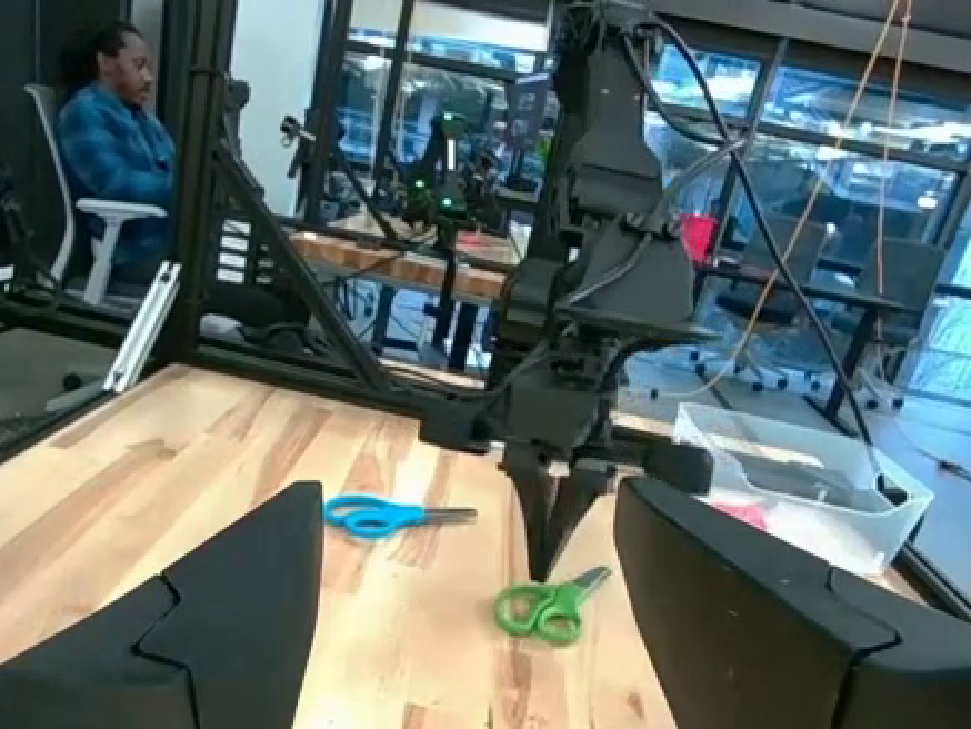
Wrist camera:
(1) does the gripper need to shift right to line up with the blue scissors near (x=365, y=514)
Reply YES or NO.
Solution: NO
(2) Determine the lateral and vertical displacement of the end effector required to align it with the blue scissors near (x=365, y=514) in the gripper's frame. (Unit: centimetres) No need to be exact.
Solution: left by 5 centimetres and down by 22 centimetres
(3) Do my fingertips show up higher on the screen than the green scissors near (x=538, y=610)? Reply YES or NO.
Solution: YES
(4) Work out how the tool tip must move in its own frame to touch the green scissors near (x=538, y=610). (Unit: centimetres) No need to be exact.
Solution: right by 7 centimetres, down by 24 centimetres and forward by 29 centimetres
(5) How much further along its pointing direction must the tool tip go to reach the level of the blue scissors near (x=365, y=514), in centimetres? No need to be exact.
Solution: 38 centimetres
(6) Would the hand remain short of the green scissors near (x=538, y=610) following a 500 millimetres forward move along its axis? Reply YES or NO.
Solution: NO
